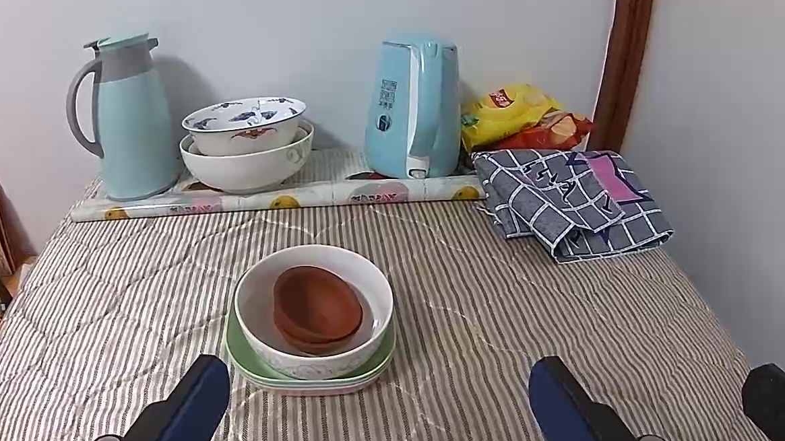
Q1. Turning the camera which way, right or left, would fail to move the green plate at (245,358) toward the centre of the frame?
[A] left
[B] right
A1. [B]

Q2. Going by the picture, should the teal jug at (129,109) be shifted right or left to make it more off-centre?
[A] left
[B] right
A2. [A]

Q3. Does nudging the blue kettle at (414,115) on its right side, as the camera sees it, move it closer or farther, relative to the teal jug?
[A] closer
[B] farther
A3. [A]

